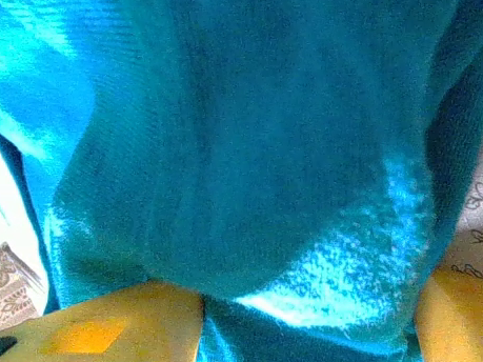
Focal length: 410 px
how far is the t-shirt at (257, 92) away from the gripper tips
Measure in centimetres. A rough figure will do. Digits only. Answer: 5
